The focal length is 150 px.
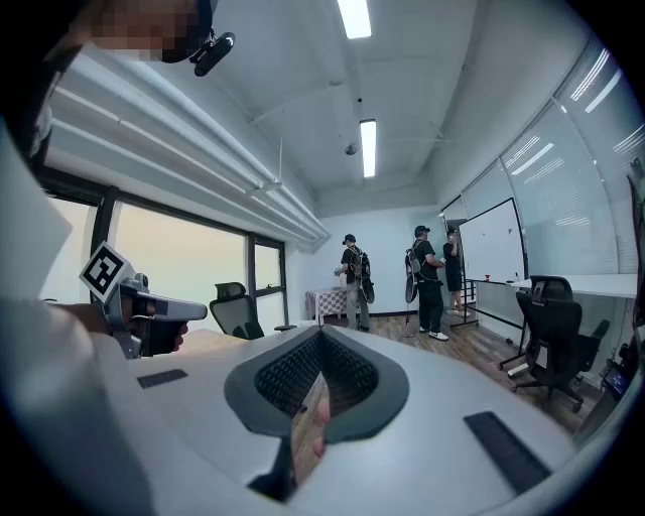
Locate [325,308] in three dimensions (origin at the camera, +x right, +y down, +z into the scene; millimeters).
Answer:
(47, 1009, 2693)

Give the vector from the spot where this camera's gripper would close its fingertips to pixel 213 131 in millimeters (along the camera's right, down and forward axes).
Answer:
(-676, -820, 565)

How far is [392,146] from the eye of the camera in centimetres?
247.5

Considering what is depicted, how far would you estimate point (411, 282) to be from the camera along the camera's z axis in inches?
85.93

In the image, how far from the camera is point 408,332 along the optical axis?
2254 mm

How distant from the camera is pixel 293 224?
103.91 inches

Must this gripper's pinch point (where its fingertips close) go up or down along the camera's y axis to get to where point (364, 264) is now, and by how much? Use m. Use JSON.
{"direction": "down", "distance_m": 0.135}

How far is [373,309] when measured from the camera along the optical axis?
3332mm

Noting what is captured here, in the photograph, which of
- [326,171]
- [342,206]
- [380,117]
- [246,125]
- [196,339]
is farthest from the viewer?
[342,206]

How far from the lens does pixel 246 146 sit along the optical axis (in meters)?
1.559

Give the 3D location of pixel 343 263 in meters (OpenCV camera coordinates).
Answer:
(0.364, 0.169, 2.645)

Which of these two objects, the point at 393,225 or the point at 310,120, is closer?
the point at 310,120

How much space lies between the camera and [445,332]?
1.901 m

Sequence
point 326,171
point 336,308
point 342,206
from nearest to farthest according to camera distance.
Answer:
point 336,308, point 326,171, point 342,206

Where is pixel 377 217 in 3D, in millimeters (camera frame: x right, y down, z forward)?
(1326, -888, 3495)

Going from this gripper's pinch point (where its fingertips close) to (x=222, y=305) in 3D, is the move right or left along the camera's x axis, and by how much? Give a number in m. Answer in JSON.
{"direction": "left", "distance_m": 0.883}

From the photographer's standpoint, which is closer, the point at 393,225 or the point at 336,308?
the point at 336,308

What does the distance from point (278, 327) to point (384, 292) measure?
2649 millimetres

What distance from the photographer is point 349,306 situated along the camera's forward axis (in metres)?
2.570

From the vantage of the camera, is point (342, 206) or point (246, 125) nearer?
point (246, 125)

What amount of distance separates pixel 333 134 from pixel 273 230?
1894 millimetres

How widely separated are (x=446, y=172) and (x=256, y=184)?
346.4cm

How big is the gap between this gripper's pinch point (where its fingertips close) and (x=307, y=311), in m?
3.287

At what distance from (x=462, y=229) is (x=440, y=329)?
1.697 metres

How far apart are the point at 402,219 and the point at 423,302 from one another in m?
2.009

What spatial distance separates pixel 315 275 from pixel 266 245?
1.669 meters

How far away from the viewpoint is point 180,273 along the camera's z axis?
113.8 centimetres
